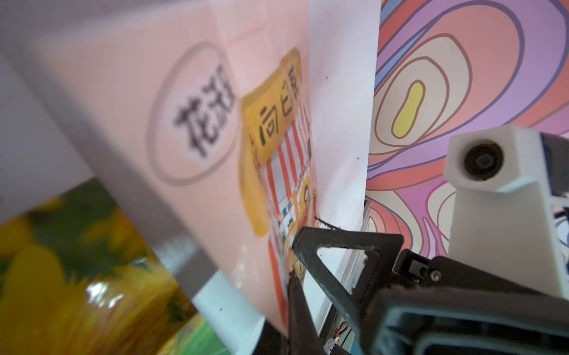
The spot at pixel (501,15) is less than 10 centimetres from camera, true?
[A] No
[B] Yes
A
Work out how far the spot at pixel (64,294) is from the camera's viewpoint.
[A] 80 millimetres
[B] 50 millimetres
B
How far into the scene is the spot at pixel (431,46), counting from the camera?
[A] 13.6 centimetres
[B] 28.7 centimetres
B
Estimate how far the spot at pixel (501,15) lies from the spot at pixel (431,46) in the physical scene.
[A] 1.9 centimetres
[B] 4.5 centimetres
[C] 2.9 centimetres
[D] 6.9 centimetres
D
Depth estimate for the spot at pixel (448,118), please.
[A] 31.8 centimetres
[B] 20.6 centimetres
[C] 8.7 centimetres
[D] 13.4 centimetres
A
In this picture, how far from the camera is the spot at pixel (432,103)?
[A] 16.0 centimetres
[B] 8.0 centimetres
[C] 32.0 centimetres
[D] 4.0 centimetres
C
